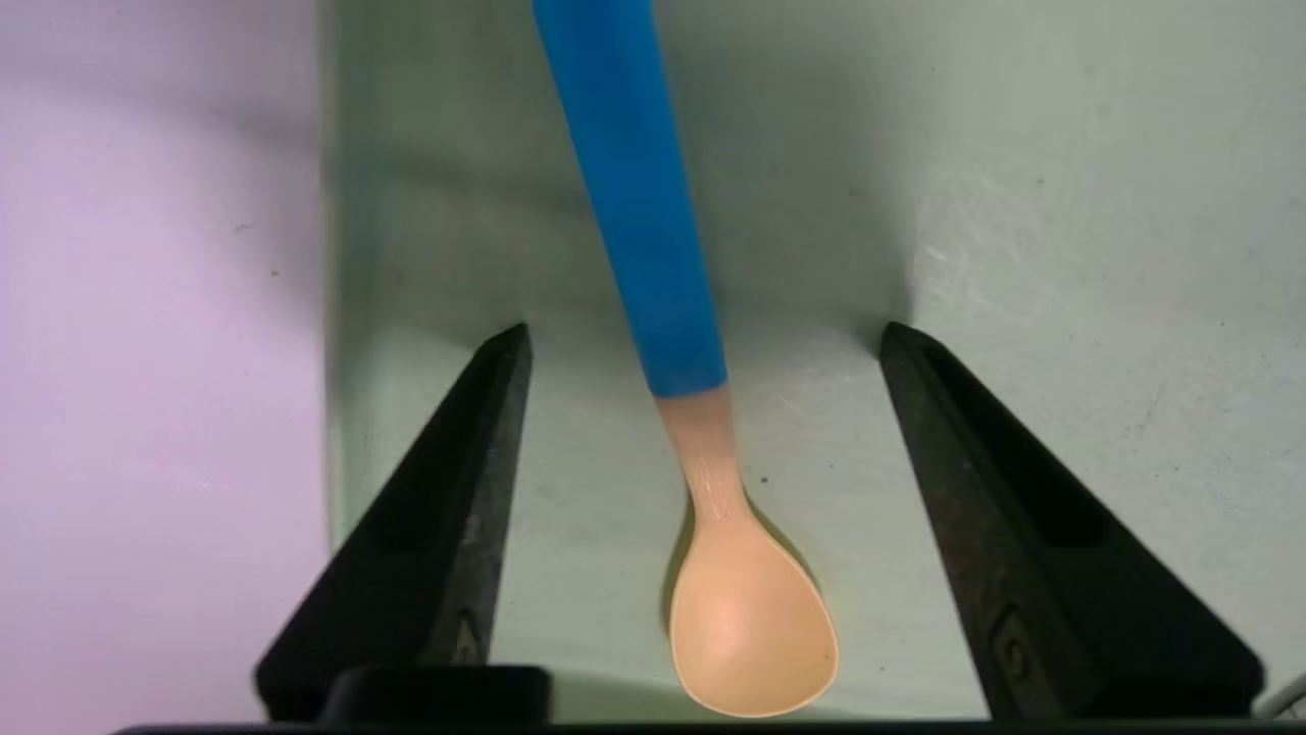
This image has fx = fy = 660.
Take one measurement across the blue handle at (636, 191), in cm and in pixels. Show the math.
Actual size ≈ 1.3 cm
Edge pixels: (592, 201), (685, 182)
Size in the image = sqrt((685 - 592)^2 + (201 - 182)^2) = 95 px
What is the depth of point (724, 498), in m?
0.13
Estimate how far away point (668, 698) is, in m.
0.18
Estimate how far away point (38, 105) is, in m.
0.09
